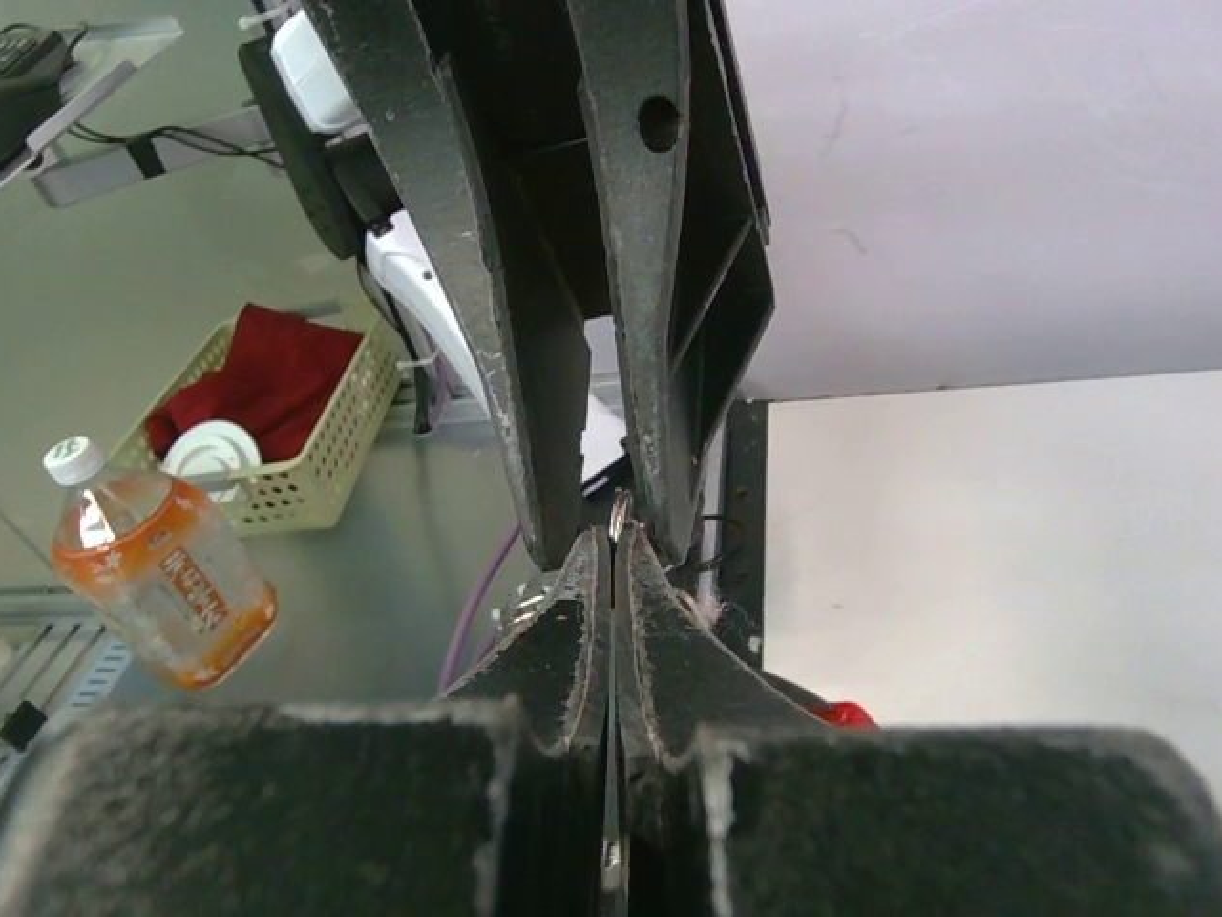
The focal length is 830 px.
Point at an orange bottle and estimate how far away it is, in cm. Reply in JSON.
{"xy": [151, 554], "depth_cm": 53.6}
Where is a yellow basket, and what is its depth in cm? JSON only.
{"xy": [291, 497], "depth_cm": 69.7}
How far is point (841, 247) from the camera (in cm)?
70.0
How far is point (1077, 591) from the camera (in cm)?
52.8
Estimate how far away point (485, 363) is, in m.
0.161
